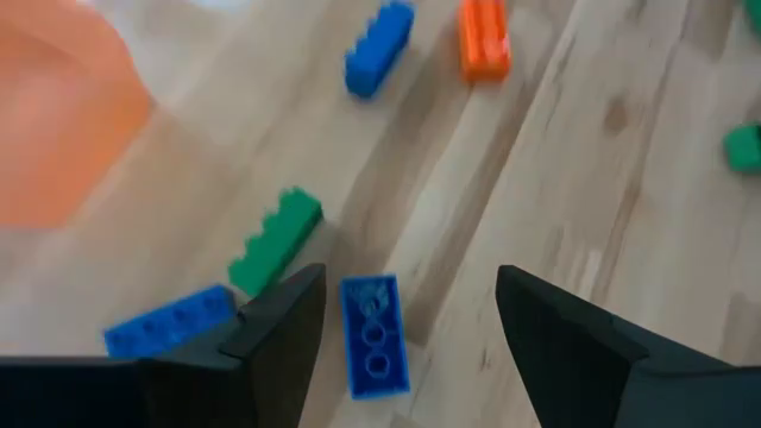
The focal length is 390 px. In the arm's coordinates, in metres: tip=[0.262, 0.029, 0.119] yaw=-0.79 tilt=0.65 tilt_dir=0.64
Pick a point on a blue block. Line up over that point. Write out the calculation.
Blue block: pixel (373, 328)
Going straight down, the gripper lands at: (380, 308)
Gap right in the image ≈ -0.003 m
Gap up in the image ≈ -0.011 m
Image right, in the arm's axes = (cos(yaw), sin(yaw)) = (cos(-0.79), sin(-0.79)) = (0.704, -0.710)
Image up, in the arm's axes = (-sin(yaw), cos(yaw)) = (0.710, 0.704)
Move = gap right * image right + gap up * image up = -0.003 * (0.704, -0.710) + (-0.011) * (0.710, 0.704) = (-0.010, -0.006) m
Goal = tip + move = (0.262, 0.029) + (-0.010, -0.006) = (0.252, 0.023) m
Length of the move = sqrt((-0.010)^2 + (-0.006)^2) = 0.012 m
Lined up already (within 0.02 m)? 0.012 < 0.02, so yes
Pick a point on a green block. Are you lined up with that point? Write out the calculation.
Green block: pixel (274, 247)
Going straight down, the gripper lands at: (380, 308)
Gap right in the image ≈ -0.061 m
Gap up in the image ≈ 0.032 m
Image right, in the arm's axes = (cos(yaw), sin(yaw)) = (cos(-0.79), sin(-0.79)) = (0.704, -0.710)
Image up, in the arm's axes = (-sin(yaw), cos(yaw)) = (0.710, 0.704)
Move = gap right * image right + gap up * image up = -0.061 * (0.704, -0.710) + 0.032 * (0.710, 0.704) = (-0.020, 0.066) m
Goal = tip + move = (0.262, 0.029) + (-0.020, 0.066) = (0.242, 0.095) m
Length of the move = sqrt((-0.020)^2 + 0.066^2) = 0.069 m
Lined up (within 0.02 m)? 0.069 >= 0.02, so no
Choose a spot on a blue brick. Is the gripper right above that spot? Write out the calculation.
Blue brick: pixel (371, 58)
Going straight down, the gripper lands at: (380, 308)
Gap right in the image ≈ -0.007 m
Gap up in the image ≈ 0.159 m
Image right, in the arm's axes = (cos(yaw), sin(yaw)) = (cos(-0.79), sin(-0.79)) = (0.704, -0.710)
Image up, in the arm's axes = (-sin(yaw), cos(yaw)) = (0.710, 0.704)
Move = gap right * image right + gap up * image up = -0.007 * (0.704, -0.710) + 0.159 * (0.710, 0.704) = (0.108, 0.117) m
Goal = tip + move = (0.262, 0.029) + (0.108, 0.117) = (0.370, 0.146) m
Length of the move = sqrt(0.108^2 + 0.117^2) = 0.159 m
Lined up (within 0.02 m)? 0.159 >= 0.02, so no
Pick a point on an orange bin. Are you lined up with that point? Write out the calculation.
Orange bin: pixel (69, 57)
Going straight down, the gripper lands at: (380, 308)
Gap right in the image ≈ -0.211 m
Gap up in the image ≈ 0.164 m
Image right, in the arm's axes = (cos(yaw), sin(yaw)) = (cos(-0.79), sin(-0.79)) = (0.704, -0.710)
Image up, in the arm's axes = (-sin(yaw), cos(yaw)) = (0.710, 0.704)
Move = gap right * image right + gap up * image up = -0.211 * (0.704, -0.710) + 0.164 * (0.710, 0.704) = (-0.032, 0.265) m
Goal = tip + move = (0.262, 0.029) + (-0.032, 0.265) = (0.230, 0.294) m
Length of the move = sqrt((-0.032)^2 + 0.265^2) = 0.267 m
Lined up (within 0.02 m)? 0.267 >= 0.02, so no
